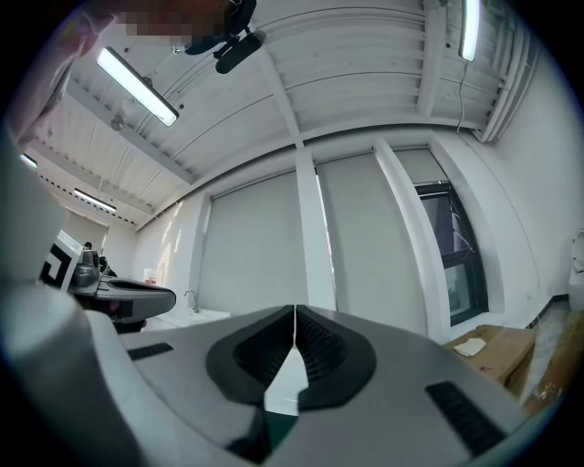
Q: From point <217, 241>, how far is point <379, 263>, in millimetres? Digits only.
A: 1961
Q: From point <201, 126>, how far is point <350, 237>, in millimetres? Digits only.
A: 2228
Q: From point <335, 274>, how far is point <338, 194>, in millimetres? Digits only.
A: 843
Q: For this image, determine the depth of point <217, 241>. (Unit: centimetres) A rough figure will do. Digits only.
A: 180
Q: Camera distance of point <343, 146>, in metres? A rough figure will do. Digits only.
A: 1.45
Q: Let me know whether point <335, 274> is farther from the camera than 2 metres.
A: No.
